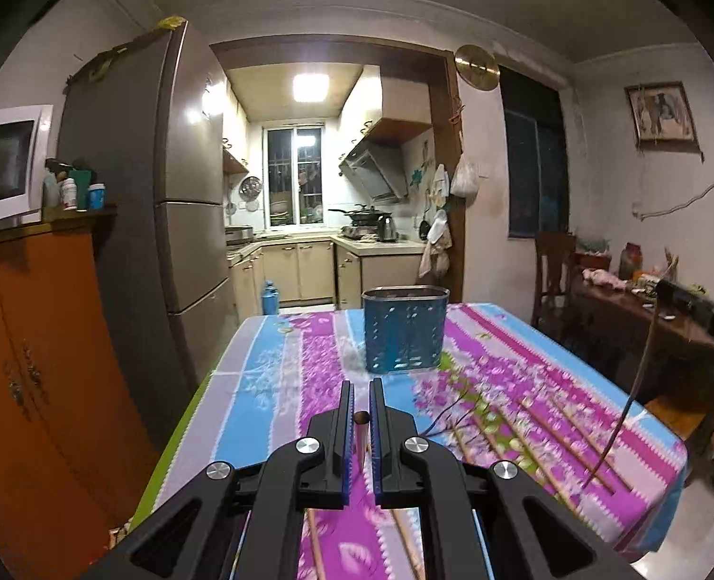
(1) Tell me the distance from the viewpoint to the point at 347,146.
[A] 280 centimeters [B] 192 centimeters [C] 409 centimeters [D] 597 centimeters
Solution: A
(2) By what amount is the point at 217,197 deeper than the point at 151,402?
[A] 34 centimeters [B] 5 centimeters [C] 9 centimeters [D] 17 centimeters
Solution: A
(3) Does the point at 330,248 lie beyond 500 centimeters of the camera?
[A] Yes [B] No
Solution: B
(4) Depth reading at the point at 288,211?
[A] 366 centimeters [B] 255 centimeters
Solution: A
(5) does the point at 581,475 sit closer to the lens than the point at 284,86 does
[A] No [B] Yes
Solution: B
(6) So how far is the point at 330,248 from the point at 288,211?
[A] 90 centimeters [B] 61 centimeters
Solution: A
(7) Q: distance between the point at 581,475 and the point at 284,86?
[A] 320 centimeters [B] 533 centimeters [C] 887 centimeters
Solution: A
